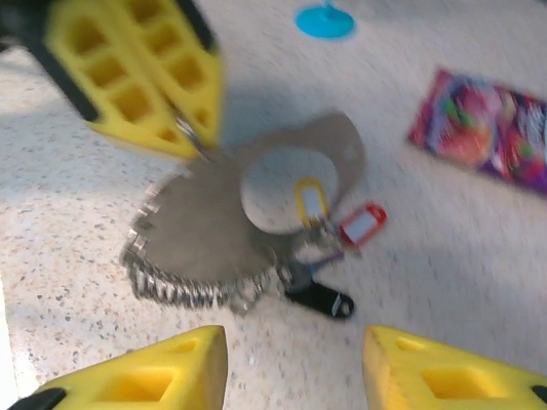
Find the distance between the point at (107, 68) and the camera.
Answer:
About 0.128m.
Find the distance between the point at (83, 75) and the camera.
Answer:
About 0.125m.
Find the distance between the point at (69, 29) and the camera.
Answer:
About 0.122m.
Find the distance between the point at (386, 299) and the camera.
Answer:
About 0.278m.
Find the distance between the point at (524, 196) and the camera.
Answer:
About 0.336m.
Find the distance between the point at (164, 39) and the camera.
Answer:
About 0.131m.
